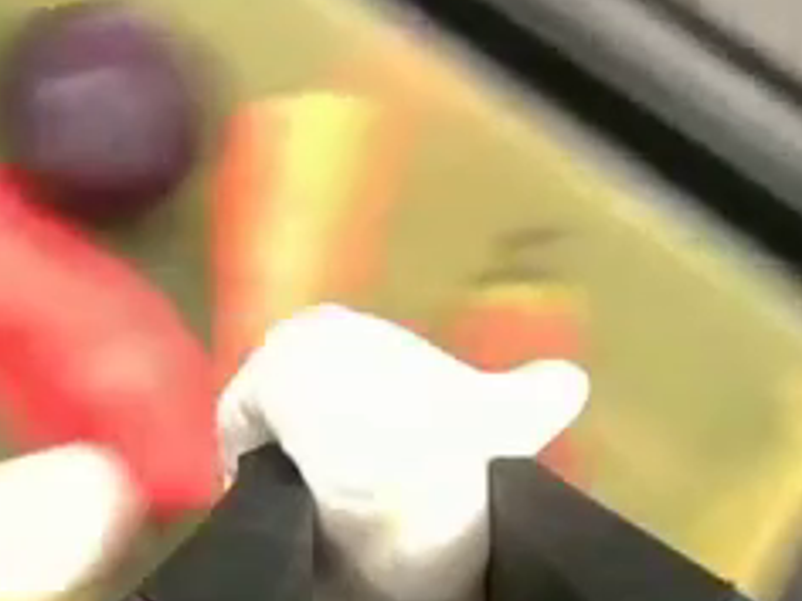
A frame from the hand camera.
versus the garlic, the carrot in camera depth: farther
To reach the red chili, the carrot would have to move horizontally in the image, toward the left.
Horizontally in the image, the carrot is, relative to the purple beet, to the right.
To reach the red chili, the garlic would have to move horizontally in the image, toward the left.
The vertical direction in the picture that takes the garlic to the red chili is up.
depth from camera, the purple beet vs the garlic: farther
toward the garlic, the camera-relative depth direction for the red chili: closer
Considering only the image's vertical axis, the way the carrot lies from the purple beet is down.
